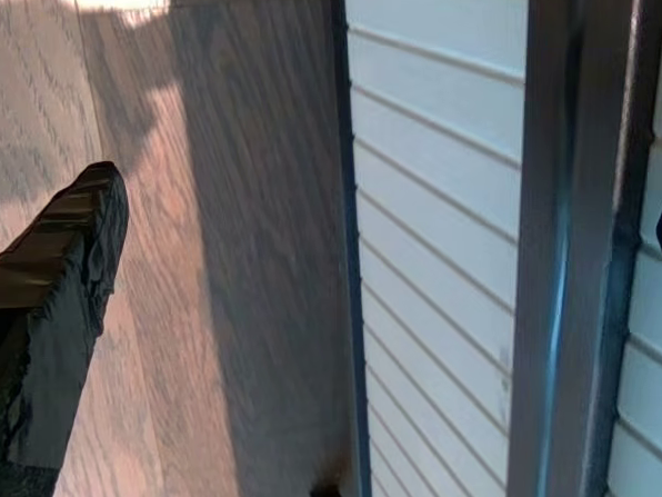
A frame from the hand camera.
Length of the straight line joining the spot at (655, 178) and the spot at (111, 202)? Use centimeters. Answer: 10.1 cm.
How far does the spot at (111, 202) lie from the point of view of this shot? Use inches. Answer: 5.0 in.
